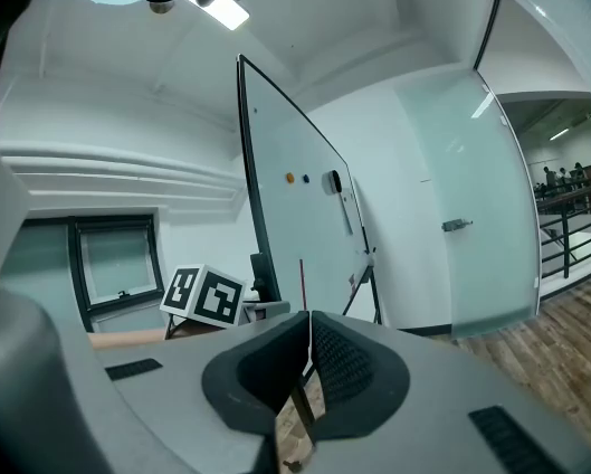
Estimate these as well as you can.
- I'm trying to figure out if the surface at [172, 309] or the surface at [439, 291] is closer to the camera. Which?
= surface at [172, 309]
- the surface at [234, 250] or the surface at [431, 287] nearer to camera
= surface at [431, 287]
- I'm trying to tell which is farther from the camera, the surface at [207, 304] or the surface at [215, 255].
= surface at [215, 255]
